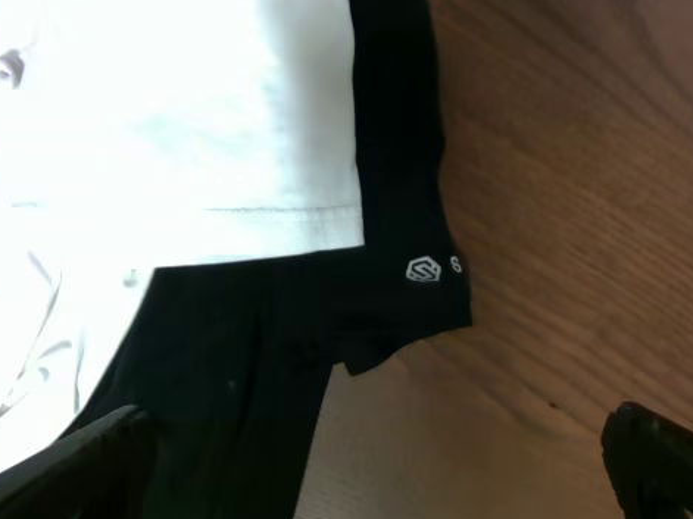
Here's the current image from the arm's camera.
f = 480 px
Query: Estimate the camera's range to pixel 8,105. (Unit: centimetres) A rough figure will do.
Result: 22 centimetres from the camera.
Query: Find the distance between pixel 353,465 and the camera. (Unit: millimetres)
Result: 275 millimetres from the camera.
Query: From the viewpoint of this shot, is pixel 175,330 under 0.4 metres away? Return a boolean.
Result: True
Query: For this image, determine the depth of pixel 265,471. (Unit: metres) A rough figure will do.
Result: 0.26 metres or so.
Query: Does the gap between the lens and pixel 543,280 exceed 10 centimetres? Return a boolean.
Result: True
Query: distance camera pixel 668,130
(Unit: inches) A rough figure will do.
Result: Close to 10 inches.
